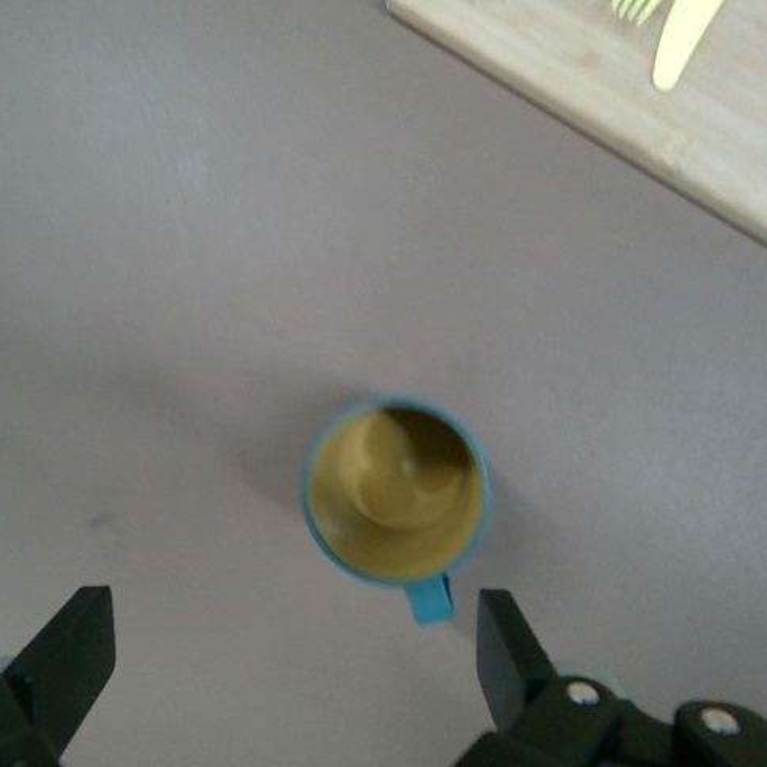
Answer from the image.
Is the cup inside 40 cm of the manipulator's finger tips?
Yes
